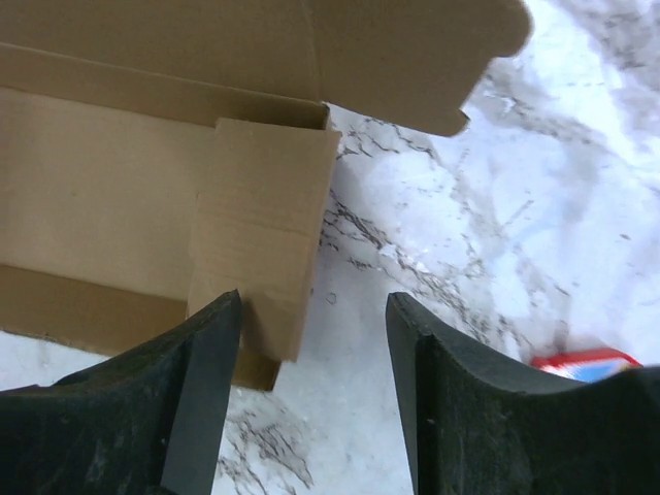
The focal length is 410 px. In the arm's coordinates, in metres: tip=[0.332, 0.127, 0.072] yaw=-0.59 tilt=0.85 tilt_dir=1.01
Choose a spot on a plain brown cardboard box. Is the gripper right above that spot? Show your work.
Plain brown cardboard box: at (140, 211)
Spot straight below the gripper: (314, 295)
Gap right in the image: about -0.090 m
Gap up in the image: about 0.036 m
Image right, in the arm's axes = (cos(yaw), sin(yaw)) = (cos(-0.59), sin(-0.59)) = (0.831, -0.556)
Image up, in the arm's axes = (-sin(yaw), cos(yaw)) = (0.556, 0.831)
Move = gap right * image right + gap up * image up = -0.090 * (0.831, -0.556) + 0.036 * (0.556, 0.831) = (-0.055, 0.080) m
Target = tip + move = (0.332, 0.127) + (-0.055, 0.080) = (0.277, 0.207) m
Length of the move = sqrt((-0.055)^2 + 0.080^2) = 0.097 m
Lined up (within 0.02 m)? 0.097 >= 0.02, so no
